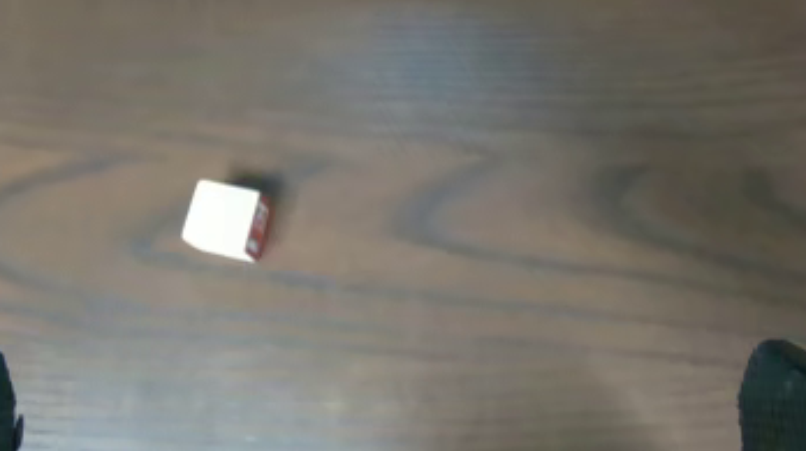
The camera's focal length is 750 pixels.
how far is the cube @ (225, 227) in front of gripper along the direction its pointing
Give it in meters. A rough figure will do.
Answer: Around 0.23 meters.
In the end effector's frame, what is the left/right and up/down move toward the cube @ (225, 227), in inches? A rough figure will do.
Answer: 3 inches to the left, 5 inches down.
